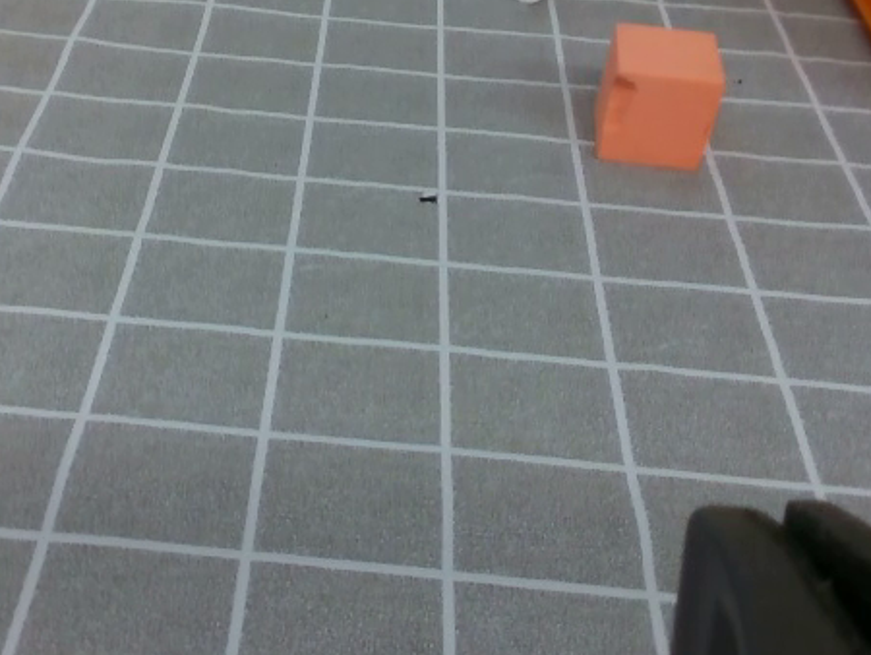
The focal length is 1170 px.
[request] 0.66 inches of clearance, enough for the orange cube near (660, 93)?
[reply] nope
